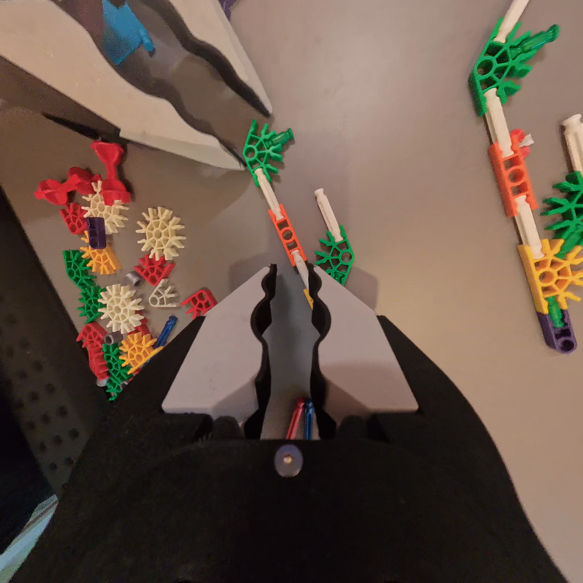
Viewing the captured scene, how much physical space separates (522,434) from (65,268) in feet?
1.12

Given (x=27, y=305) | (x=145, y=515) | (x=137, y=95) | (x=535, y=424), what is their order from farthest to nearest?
(x=27, y=305), (x=535, y=424), (x=137, y=95), (x=145, y=515)

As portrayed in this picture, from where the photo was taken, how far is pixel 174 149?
126 millimetres

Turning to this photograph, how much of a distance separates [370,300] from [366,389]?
9.3 cm

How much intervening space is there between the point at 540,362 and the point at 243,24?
25.9 cm

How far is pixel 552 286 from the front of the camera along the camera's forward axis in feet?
0.41

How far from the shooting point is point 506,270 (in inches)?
5.26

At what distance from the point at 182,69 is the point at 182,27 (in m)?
0.06

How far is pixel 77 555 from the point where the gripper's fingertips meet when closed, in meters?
0.13

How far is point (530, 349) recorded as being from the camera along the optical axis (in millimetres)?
137

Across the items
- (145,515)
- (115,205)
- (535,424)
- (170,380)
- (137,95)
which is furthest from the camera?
(115,205)

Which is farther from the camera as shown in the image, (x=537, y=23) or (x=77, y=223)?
(x=77, y=223)

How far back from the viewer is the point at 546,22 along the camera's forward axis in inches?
4.50

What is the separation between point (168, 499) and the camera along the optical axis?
0.144 feet

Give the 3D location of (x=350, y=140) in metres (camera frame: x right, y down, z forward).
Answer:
(0.034, -0.088, 0.142)

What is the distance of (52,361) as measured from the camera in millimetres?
201

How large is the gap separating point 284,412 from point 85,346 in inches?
7.20

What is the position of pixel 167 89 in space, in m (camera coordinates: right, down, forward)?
(-0.082, -0.134, 0.162)

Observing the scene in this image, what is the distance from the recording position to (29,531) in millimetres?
1119

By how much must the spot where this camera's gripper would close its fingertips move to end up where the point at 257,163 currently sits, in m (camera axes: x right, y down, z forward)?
(-0.022, -0.066, 0.002)

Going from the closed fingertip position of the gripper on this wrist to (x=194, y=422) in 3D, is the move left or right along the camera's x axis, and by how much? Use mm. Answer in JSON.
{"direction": "left", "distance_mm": 24}

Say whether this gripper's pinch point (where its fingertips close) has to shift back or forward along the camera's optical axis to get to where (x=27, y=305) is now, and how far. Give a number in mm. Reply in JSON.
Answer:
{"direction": "forward", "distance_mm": 49}

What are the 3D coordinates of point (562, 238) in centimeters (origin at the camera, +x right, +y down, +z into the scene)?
(13.4, -2.6, 12.1)

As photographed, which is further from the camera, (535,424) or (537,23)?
(535,424)

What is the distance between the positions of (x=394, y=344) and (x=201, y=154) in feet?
0.44

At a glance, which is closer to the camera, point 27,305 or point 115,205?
point 115,205

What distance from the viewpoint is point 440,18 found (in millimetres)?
123
